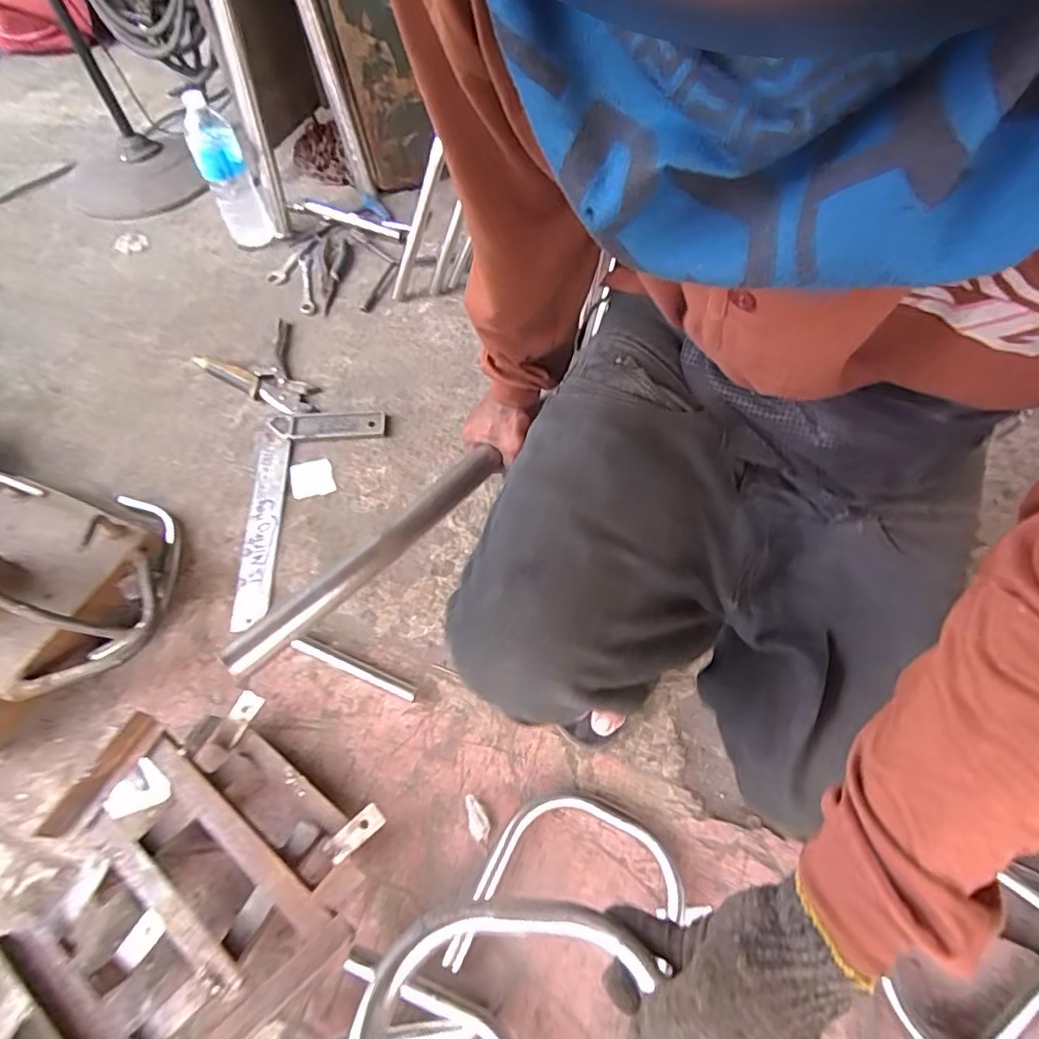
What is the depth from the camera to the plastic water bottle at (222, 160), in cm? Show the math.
Edges: (188, 90), (257, 249)
True span across the line of sight ≈ 31.5 cm
Span in pixels = √((257 − 188)² + (249 − 90)²) = 173 px
Focal length ≈ 590 px
Distance from the camera = focal length × true span / span in pixels = 590 × 31.5 / 173 = 107.4 cm
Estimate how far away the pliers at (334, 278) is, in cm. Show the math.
Edges: (331, 240), (329, 314)
True span across the line of sight ≈ 13.9 cm
Span in pixels = √((331 − 329)² + (314 − 240)²) = 74 px
Distance from the camera = focal length × true span / span in pixels = 590 × 13.9 / 74 = 110.8 cm
